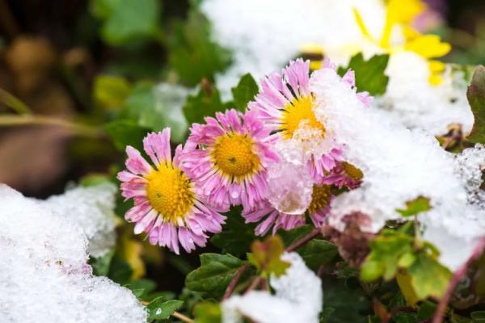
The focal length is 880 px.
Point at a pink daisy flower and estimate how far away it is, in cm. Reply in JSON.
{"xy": [166, 197], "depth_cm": 28.5}
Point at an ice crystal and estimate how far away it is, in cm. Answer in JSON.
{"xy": [289, 179], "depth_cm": 27.8}
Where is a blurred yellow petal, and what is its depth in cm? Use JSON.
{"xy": [428, 46], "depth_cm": 36.0}
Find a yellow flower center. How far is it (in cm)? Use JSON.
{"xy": [170, 192], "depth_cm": 28.6}
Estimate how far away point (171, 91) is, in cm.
40.2
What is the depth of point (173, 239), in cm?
28.3
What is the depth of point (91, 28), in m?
0.50
